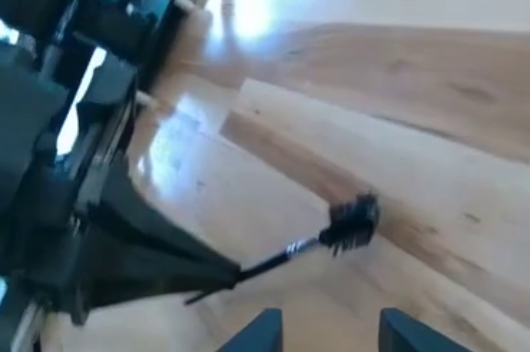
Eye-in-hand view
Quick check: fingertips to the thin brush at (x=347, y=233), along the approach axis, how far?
0.077 metres

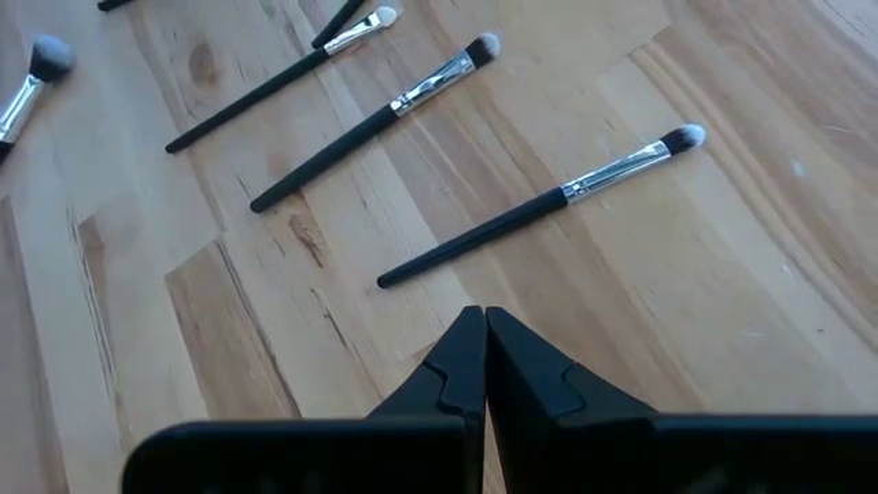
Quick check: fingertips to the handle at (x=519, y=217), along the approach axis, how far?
0.071 metres

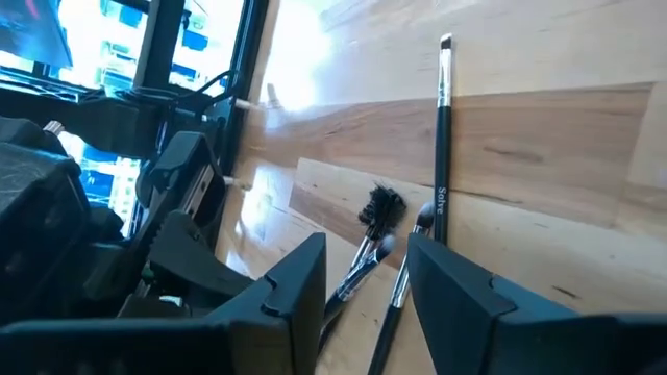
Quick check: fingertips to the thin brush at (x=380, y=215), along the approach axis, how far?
0.069 metres

